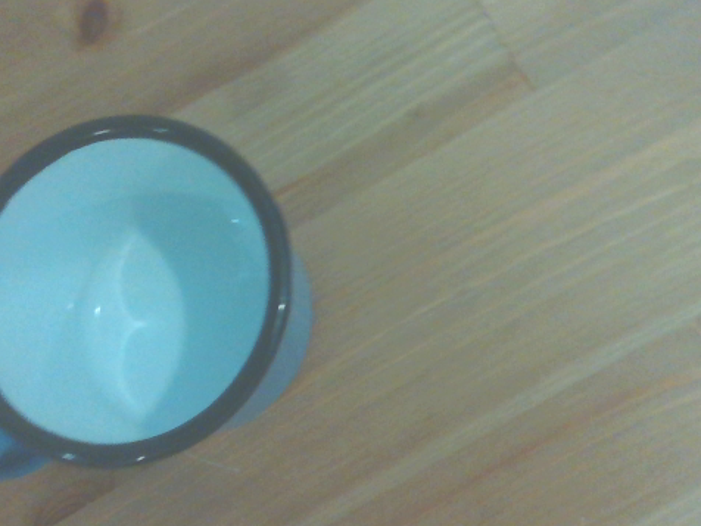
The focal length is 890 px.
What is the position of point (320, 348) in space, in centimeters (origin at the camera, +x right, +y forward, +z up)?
(-1.0, 30.0, -2.9)

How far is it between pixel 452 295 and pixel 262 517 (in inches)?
3.82

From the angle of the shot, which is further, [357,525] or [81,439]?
[357,525]

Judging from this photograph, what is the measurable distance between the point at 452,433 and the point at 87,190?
0.14m

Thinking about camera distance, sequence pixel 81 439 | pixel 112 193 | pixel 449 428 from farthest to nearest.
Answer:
1. pixel 449 428
2. pixel 112 193
3. pixel 81 439

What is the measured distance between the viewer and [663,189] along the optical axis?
0.980ft

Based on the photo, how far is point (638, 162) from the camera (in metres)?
0.30

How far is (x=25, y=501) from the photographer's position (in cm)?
29.9

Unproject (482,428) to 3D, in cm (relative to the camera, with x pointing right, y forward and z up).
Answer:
(4.3, 28.9, -5.4)

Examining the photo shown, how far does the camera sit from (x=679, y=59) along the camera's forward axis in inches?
12.04

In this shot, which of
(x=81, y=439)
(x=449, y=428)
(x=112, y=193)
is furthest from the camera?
(x=449, y=428)

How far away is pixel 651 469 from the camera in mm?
282

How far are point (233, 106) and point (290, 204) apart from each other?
0.04 metres

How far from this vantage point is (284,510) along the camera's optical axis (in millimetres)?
290

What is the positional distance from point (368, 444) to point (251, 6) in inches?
6.38

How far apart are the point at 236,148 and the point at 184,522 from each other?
130mm

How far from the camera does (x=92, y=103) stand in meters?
0.33

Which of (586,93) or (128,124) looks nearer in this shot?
(128,124)

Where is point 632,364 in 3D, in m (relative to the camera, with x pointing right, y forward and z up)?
(0.090, 0.289, -0.033)

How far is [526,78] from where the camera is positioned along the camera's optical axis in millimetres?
311

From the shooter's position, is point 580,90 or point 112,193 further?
point 580,90

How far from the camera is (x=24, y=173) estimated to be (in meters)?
0.24

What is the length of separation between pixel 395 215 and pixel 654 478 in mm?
119
